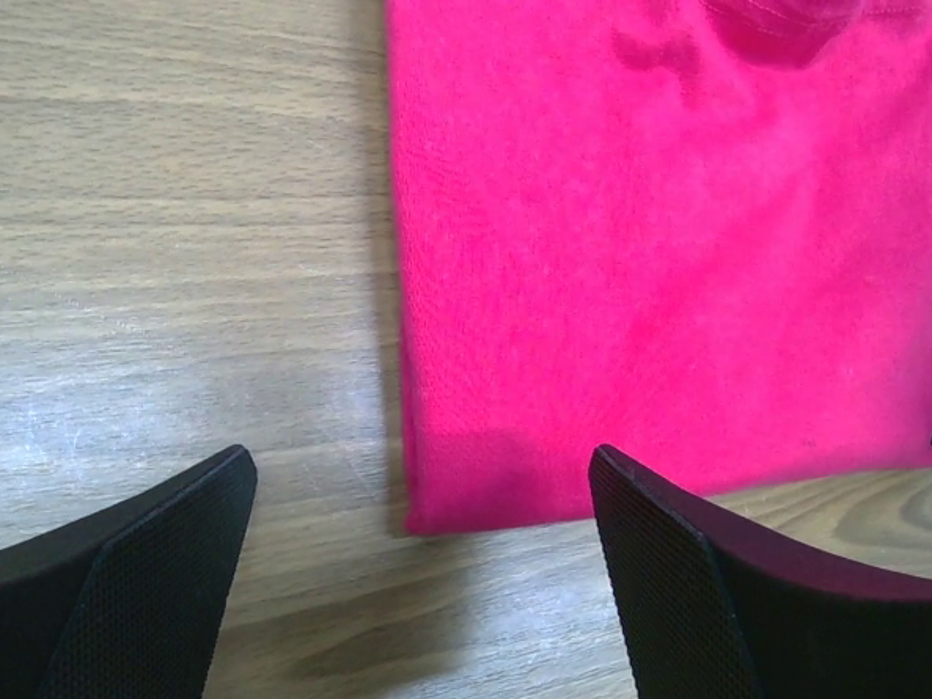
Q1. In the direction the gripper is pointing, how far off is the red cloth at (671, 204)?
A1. approx. 0.095 m

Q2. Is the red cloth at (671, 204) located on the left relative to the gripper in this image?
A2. no

